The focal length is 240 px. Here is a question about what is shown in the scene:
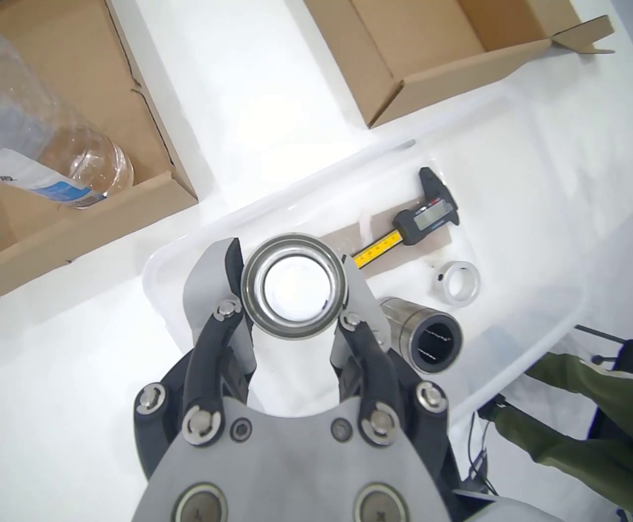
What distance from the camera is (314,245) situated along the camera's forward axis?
0.105 meters

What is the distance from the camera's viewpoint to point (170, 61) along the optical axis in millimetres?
218

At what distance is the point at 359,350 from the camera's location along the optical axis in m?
0.084

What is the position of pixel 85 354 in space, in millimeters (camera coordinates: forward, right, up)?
(208, -199, -84)

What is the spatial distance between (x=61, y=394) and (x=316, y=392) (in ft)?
0.809

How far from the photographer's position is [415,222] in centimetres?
23.8

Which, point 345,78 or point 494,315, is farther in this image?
point 494,315

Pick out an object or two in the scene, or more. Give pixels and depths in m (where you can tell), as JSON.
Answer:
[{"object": "translucent plastic tray", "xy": [296, 190], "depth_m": 0.237}, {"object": "shiny steel bearing ring", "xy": [254, 296]}]

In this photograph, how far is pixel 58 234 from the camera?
146 mm

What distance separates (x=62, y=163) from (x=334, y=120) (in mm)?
228

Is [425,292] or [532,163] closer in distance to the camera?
[425,292]

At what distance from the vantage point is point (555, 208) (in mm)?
291

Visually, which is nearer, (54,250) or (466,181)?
(54,250)

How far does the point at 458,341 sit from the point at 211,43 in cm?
36.0

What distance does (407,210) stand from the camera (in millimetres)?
239

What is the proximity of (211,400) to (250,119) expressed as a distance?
0.247 m

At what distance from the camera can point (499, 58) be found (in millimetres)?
204

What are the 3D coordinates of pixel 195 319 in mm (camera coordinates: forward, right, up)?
(100, -44, -24)
